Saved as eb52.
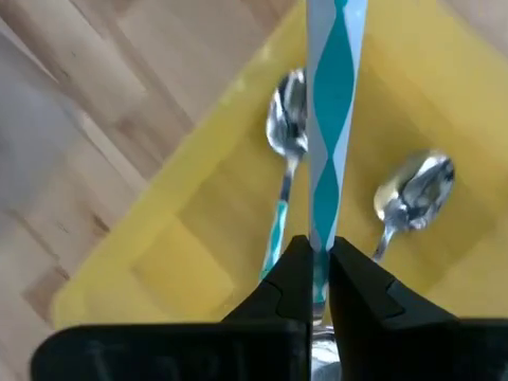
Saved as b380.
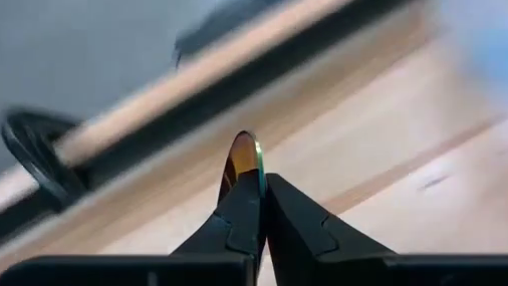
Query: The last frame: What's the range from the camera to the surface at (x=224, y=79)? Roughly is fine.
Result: 20 cm
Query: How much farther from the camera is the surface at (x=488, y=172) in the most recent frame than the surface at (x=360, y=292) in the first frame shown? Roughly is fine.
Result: 13 cm
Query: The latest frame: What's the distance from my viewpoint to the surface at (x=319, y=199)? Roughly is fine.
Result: 20 cm
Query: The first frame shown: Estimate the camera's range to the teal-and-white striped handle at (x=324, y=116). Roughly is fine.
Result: 7 cm
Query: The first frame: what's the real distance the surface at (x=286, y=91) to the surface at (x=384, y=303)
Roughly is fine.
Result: 17 cm
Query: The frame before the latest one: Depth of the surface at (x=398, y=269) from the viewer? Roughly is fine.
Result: 23 cm
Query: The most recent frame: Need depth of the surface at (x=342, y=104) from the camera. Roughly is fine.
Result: 21 cm
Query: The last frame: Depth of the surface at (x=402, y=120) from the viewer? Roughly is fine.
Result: 20 cm
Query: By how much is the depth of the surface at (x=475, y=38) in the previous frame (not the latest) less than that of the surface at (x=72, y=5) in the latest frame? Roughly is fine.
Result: 90 cm
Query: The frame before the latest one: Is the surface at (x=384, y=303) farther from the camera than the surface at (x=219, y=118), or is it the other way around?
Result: the surface at (x=219, y=118)
